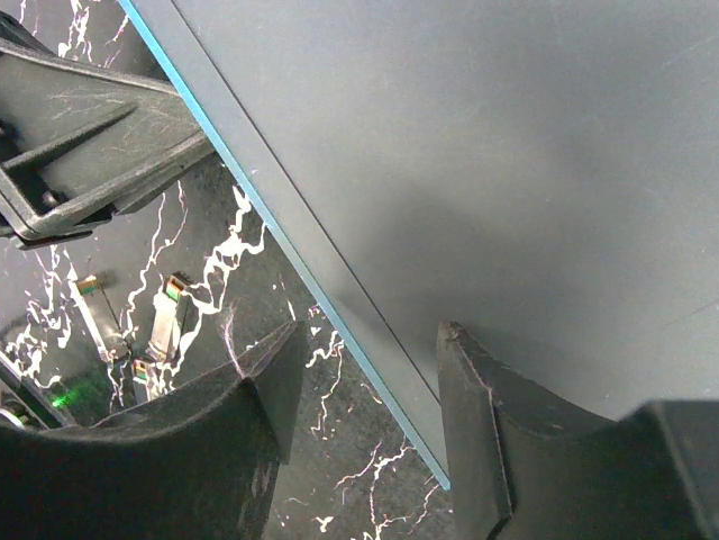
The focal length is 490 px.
Comparing how far the spot at x=167, y=300 and the spot at x=387, y=421 are from the camera, the farther is the spot at x=167, y=300.
Between the spot at x=47, y=404 and the spot at x=375, y=140, the object deeper in the scene is the spot at x=47, y=404.
The depth of the spot at x=433, y=180 is 139 mm.
Along the camera's viewing axis, the spot at x=479, y=433 is 79 mm out.
The estimated depth of the spot at x=17, y=315 from the camera is 394 mm.
Between the spot at x=47, y=404 and the spot at x=375, y=140, the distance is 405 mm.
The direct distance between the spot at x=17, y=315 and the spot at x=387, y=421 works out to 323 mm.
